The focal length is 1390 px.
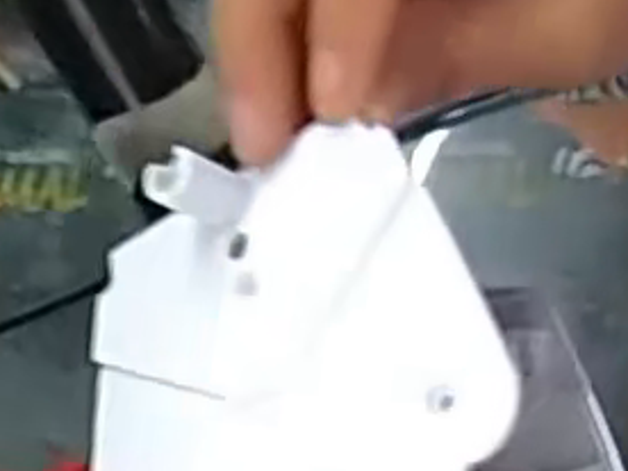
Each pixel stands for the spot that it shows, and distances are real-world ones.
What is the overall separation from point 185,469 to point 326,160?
55mm

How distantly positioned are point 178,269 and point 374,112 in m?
0.044

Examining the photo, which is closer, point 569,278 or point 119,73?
point 119,73

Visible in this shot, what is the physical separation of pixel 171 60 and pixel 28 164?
12.4 cm

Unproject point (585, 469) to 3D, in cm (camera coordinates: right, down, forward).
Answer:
(5.2, 4.5, 26.1)

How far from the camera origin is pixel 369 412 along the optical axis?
8.19 inches

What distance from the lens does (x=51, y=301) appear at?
0.444 meters

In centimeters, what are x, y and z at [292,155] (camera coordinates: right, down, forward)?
(-0.3, -1.3, 23.1)

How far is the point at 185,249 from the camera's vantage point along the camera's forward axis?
239 mm

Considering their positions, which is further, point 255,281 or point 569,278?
point 569,278

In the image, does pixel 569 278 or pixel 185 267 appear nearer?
pixel 185 267

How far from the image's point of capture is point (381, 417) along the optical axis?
0.677ft

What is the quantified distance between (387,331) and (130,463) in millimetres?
54

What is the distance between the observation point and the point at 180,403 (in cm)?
23.3

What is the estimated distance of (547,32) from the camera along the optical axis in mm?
245

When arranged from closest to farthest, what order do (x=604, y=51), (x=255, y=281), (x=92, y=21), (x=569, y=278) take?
(x=255, y=281)
(x=604, y=51)
(x=92, y=21)
(x=569, y=278)

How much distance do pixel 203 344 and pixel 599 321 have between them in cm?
20.2

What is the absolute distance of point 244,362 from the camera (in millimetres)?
227

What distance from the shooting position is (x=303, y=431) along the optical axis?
0.216 m

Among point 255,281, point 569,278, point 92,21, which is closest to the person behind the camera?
point 255,281

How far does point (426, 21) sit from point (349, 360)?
6.0 cm

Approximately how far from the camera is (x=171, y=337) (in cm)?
23.7

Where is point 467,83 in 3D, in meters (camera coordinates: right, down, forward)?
(0.027, -0.027, 0.242)
